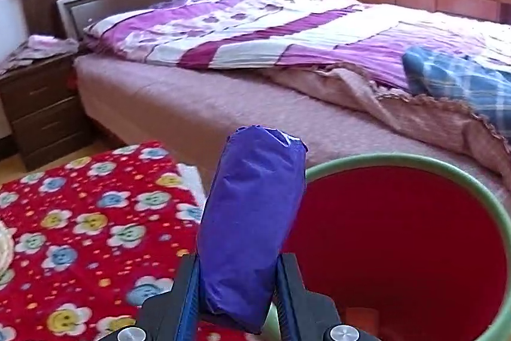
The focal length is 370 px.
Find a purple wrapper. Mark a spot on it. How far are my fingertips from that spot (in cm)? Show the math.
Where the fingertips would meet: pixel (244, 271), depth ≈ 12.9 cm
Purple wrapper: pixel (253, 222), depth ≈ 12.0 cm
Ahead = object depth − fingertip depth = 12.0 − 12.9 = -0.9 cm
Right of the fingertips ≈ 0.3 cm
Down from the fingertips ≈ -1.9 cm
Distance = √(ahead² + right² + down²) = √((-0.9)² + 0.3² + (-1.9)²) = 2.1 cm
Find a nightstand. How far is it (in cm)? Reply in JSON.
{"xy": [40, 108], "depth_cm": 162.8}
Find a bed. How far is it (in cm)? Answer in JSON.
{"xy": [310, 72], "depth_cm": 87.8}
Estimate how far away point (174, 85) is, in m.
1.106
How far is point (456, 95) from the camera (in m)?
0.559
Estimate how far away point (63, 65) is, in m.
1.641
